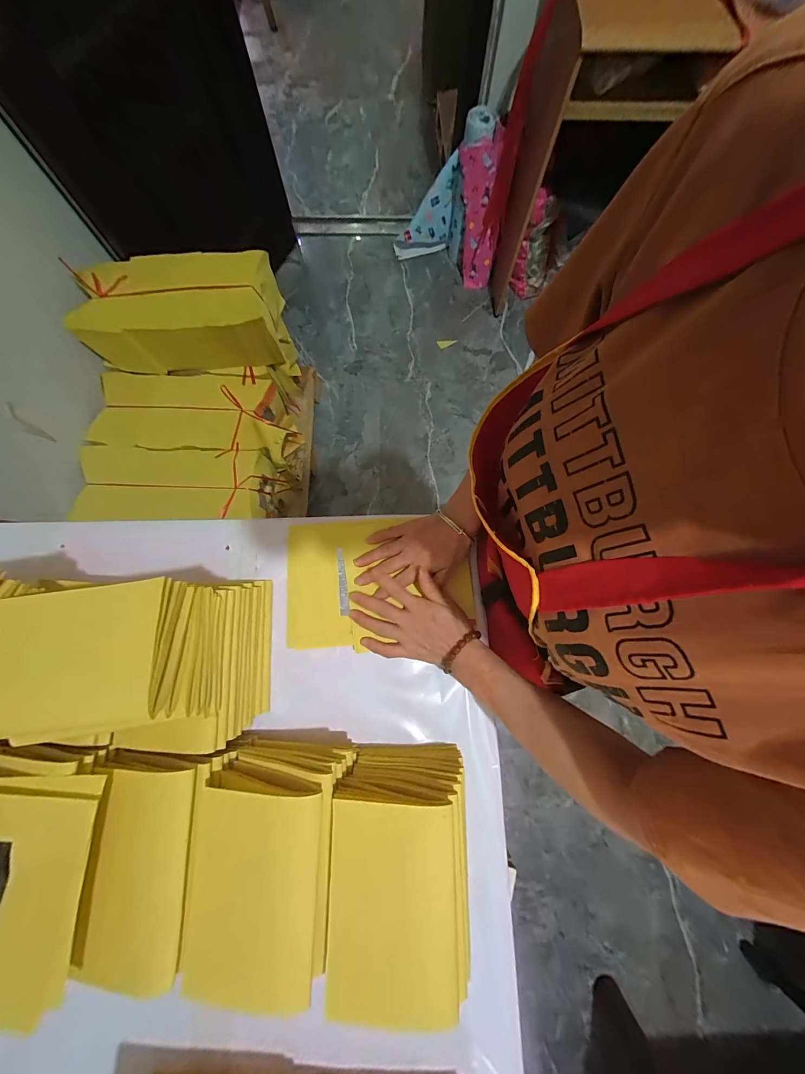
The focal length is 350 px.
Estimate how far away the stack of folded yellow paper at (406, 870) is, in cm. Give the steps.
Endpoints: (398, 746), (396, 1031)
Physical size ≈ 28.1 cm
Size in the image = √((398 − 396)² + (1031 − 746)²) = 285 px
Depth = focal length × physical size ÷ size in the image = 350 × 28.1 ÷ 285 = 34.5 cm
